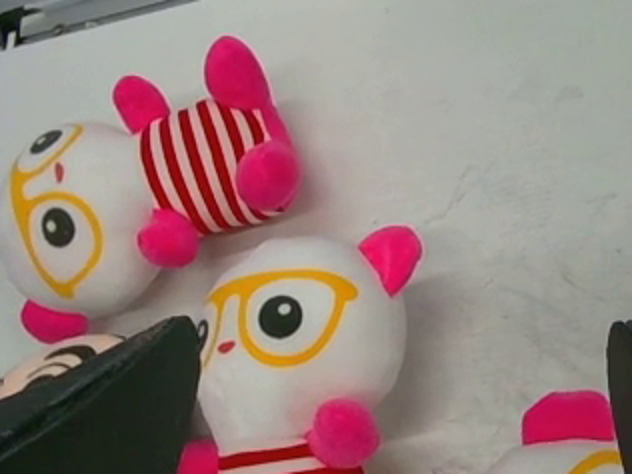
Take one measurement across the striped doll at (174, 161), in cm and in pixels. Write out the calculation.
Actual size ≈ 17.7 cm
Edges: (6, 265), (270, 103)
Size in pixels = √((270 - 6)² + (265 - 103)²) = 310 px
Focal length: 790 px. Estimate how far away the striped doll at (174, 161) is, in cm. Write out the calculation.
Distance = focal length · actual size / size in pixels = 790 · 17.7 / 310 = 45.1 cm
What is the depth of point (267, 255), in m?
0.38
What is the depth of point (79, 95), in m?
0.57
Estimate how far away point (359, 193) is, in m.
0.49
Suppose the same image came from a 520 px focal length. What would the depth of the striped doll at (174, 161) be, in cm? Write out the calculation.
Distance = focal length · actual size / size in pixels = 520 · 17.7 / 310 = 29.7 cm
